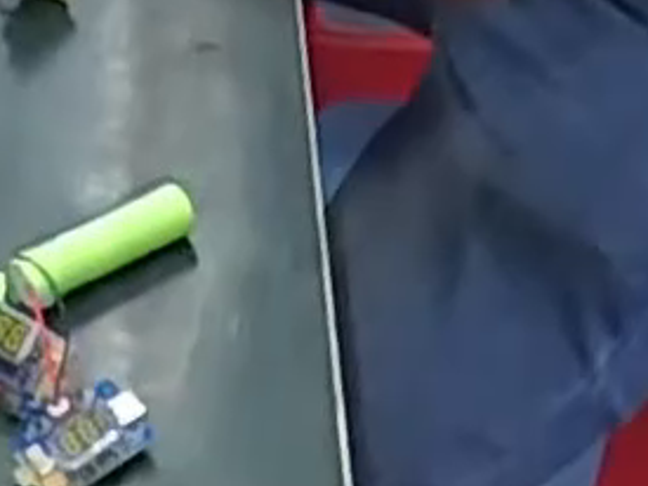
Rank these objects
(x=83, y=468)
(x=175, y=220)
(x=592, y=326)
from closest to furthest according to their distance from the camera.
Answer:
(x=83, y=468)
(x=175, y=220)
(x=592, y=326)

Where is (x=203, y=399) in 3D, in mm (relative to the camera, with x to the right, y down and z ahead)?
(-29, 38, 384)

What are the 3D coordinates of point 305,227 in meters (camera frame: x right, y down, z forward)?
(-0.005, -0.004, 0.418)

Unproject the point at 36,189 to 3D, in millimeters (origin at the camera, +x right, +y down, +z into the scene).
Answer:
(-78, -14, 430)

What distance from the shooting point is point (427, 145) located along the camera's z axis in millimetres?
746

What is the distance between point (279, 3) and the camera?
49.4cm

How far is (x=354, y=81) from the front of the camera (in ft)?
4.98

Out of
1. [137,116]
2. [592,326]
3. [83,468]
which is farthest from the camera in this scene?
[592,326]

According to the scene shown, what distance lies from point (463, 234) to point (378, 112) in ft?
2.82

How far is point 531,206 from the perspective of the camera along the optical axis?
694mm

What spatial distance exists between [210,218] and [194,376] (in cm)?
5.1

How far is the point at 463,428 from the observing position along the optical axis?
2.248 feet

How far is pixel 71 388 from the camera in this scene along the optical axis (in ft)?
1.22

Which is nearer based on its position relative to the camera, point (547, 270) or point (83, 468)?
point (83, 468)

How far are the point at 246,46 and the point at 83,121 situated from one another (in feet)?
0.19

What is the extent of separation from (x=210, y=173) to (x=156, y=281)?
1.56 inches

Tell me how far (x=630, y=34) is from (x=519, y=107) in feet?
0.21

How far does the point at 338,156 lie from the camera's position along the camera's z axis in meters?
1.55

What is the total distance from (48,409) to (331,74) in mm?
1188

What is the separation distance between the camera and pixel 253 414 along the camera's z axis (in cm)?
38.2

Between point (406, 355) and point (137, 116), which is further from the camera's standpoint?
point (406, 355)

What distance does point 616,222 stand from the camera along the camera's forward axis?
27.31 inches

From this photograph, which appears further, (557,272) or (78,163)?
(557,272)
